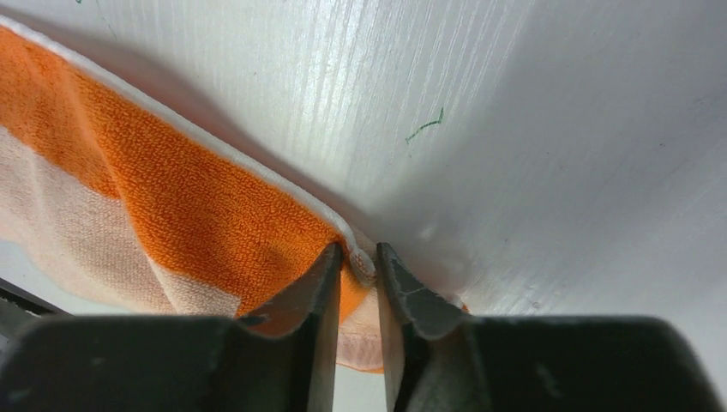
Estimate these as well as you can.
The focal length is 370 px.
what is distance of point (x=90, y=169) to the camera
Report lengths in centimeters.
Somewhere near 14.8cm.
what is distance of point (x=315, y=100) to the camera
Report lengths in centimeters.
Somewhere near 12.6cm.
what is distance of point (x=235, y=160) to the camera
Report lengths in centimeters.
Somewhere near 14.1cm.
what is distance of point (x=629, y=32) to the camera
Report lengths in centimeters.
Somewhere near 8.7cm.
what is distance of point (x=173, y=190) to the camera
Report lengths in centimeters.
Somewhere near 13.8cm.
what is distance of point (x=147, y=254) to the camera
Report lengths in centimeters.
Somewhere near 14.3cm.
